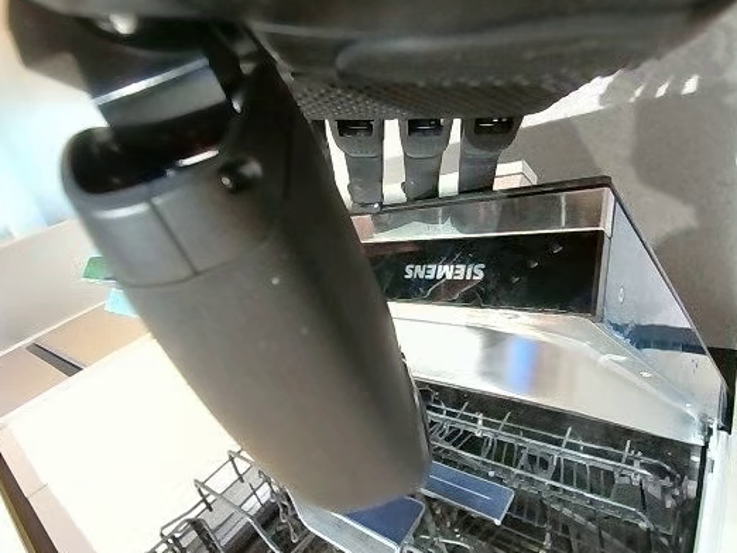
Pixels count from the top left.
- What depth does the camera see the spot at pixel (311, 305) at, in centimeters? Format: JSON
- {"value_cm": 7.1}
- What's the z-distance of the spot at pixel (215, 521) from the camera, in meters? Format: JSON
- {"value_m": 0.616}
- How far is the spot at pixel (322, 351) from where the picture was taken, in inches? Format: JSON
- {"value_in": 2.9}
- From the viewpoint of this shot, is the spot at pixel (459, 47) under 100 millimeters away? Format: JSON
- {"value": true}
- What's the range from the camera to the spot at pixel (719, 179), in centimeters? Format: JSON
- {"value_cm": 62.2}
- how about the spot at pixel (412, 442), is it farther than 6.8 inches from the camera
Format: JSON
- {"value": false}
